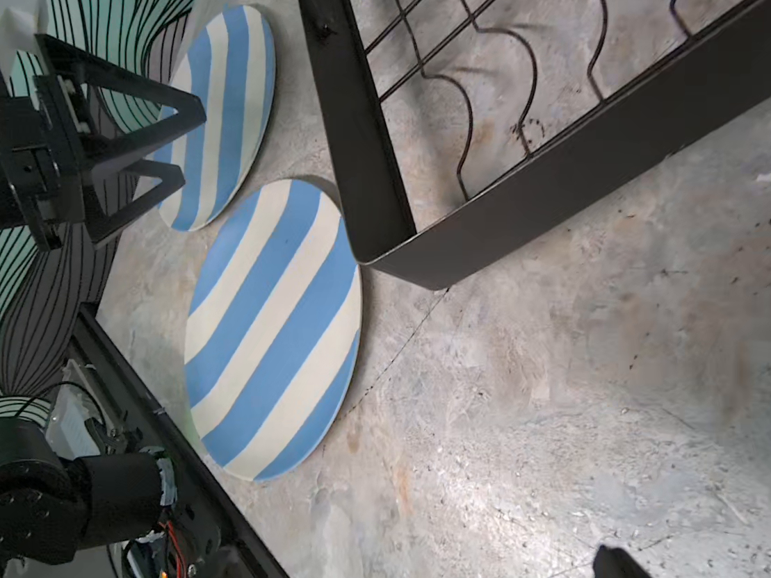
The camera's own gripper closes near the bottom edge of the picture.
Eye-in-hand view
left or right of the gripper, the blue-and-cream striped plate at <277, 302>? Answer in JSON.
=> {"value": "left"}
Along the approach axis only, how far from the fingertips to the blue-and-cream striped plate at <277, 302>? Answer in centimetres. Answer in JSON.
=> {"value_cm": 24.4}
